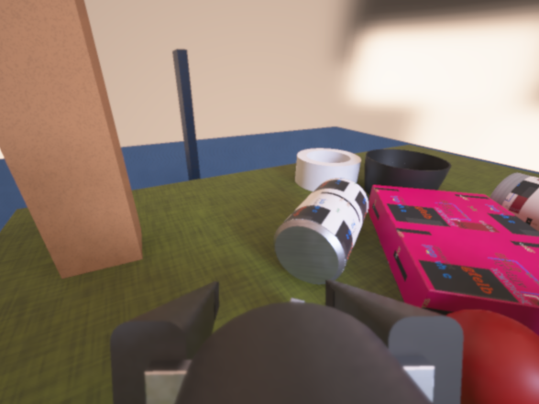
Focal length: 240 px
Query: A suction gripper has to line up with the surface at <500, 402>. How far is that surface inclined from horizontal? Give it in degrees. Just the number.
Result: 75
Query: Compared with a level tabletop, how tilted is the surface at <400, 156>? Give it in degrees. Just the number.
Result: 84
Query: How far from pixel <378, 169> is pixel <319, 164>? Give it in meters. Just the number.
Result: 0.086
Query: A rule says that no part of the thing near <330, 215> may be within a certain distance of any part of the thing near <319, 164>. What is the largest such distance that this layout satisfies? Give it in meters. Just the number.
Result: 0.088
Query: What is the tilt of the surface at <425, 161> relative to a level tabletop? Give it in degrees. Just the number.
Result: 84
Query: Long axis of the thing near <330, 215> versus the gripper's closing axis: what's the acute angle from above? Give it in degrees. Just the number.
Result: 58
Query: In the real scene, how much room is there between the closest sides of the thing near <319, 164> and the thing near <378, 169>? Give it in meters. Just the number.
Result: 0.006
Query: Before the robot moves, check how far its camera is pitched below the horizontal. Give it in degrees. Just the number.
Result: 27
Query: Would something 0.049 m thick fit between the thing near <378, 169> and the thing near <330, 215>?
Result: Yes.
